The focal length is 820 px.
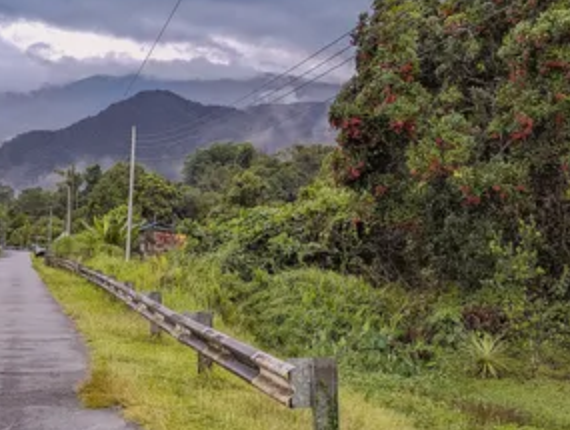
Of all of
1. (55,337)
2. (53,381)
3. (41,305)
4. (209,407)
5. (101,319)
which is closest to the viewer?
(209,407)

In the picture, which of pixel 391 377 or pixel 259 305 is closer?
pixel 391 377

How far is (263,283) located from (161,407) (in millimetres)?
12931

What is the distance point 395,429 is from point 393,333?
27.5 ft

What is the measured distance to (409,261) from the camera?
878 inches

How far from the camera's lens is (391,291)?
2097 cm

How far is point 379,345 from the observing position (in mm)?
17424

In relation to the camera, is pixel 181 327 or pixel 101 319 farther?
pixel 101 319

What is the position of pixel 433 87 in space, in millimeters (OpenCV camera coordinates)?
(3557, -3124, 20489)

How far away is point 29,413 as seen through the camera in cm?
832

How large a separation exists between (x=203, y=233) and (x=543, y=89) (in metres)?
12.3

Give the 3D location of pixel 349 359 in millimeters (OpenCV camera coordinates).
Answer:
(1244, 2877, 16613)

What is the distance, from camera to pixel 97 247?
151 feet

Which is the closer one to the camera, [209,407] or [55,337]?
[209,407]

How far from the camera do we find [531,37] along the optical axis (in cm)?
1625

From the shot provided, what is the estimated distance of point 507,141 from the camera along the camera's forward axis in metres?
17.3

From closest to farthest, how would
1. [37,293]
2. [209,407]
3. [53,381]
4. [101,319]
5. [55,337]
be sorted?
[209,407], [53,381], [55,337], [101,319], [37,293]

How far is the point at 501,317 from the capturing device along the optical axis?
17420 millimetres

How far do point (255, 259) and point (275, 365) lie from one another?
1574 centimetres

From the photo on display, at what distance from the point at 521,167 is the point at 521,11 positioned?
3455 millimetres

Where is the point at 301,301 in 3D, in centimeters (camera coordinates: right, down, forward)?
(34, 199, 1904)

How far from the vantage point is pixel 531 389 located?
50.2ft

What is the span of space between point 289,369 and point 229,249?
16133 mm
